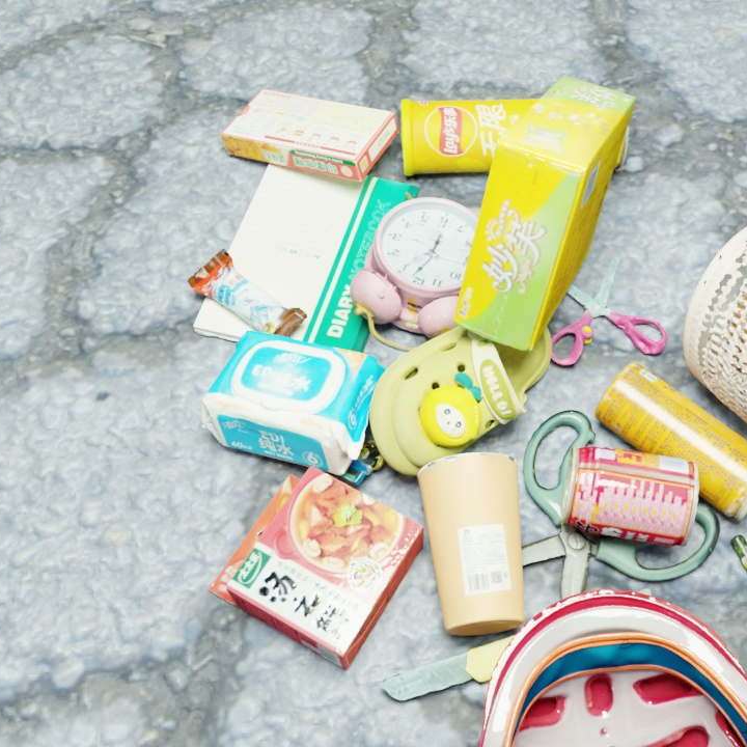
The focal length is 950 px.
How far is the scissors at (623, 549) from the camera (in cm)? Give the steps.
Edge pixels: (525, 547), (714, 545)
Physical size across the view ≈ 15.0 cm
Size in the image = sqrt((714 - 525)^2 + (547 - 545)^2) = 189 px
Depth = focal length * physical size / size in the image = 950 * 15.0 / 189 = 75.4 cm
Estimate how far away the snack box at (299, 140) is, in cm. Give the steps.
Edge pixels: (231, 120), (386, 148)
Physical size across the view ≈ 15.1 cm
Size in the image = sqrt((386 - 231)^2 + (148 - 120)^2) = 158 px
Depth = focal length * physical size / size in the image = 950 * 15.1 / 158 = 90.8 cm
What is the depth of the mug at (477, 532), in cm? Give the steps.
Edge pixels: (464, 453), (493, 633)
Physical size across the view ≈ 13.7 cm
Size in the image = sqrt((493 - 464)^2 + (633 - 453)^2) = 182 px
Depth = focal length * physical size / size in the image = 950 * 13.7 / 182 = 71.5 cm
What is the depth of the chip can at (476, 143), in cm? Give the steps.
Edge pixels: (401, 100), (537, 100)
Physical size across the view ≈ 13.0 cm
Size in the image = 537 - 401 = 136 px
Depth = focal length * physical size / size in the image = 950 * 13.0 / 136 = 90.8 cm
